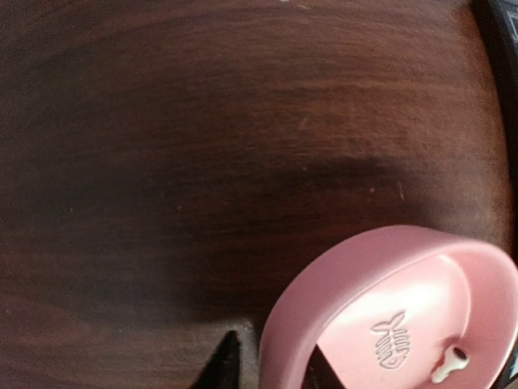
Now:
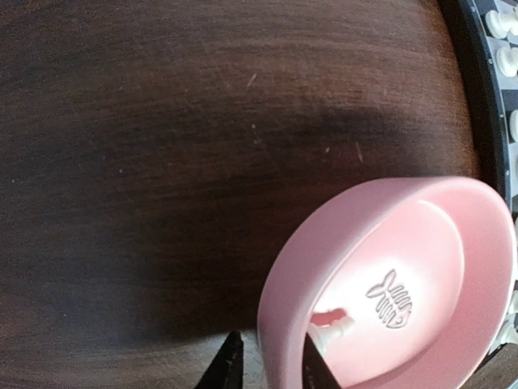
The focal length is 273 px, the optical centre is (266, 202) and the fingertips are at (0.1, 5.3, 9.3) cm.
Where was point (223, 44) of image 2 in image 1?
[276, 87]
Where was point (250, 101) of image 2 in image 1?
[302, 144]
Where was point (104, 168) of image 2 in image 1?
[163, 204]
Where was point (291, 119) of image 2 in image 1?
[340, 161]
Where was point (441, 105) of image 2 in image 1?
[480, 140]
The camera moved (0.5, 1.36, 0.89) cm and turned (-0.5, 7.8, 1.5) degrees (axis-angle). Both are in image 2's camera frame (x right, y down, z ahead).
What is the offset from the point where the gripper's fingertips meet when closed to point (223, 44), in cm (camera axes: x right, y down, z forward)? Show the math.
In image 1: (276, 87)
Lens distortion: too large to triangulate
Estimated depth ≈ 9.0 cm
Right of the camera ≈ -1.6 cm
Down from the camera ≈ -5.9 cm
Offset = (right, down, depth) - fingertips = (-1.6, -5.9, 9.0) - (0.1, 5.3, 9.3) = (-1.7, -11.2, -0.3) cm
Between the fingers? no
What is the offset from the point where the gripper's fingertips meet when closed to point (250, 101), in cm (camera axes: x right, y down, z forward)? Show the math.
In image 1: (302, 144)
Lens distortion: small
Corrected for the turn = (302, 144) rotated by (0.5, -7.8, -1.5) degrees = (263, 142)
Disparity in y = 142 - 101 = 41 px
Pixels from centre = 142 - 202 = -60 px
Depth = (focal length · move down - pixels from centre · move ahead) / disparity = (273 · 1.36 - (-60) · 0.89) / 41 = (371.28 - (-53.4)) / 41 = 424.68 / 41 = 10.4 cm
Right of the camera ≈ -0.6 cm
Down from the camera ≈ -4.0 cm
Offset = (right, down, depth) - fingertips = (-0.6, -4.0, 10.4) - (0.1, 5.3, 9.3) = (-0.7, -9.3, 1.1) cm
Between the fingers? no
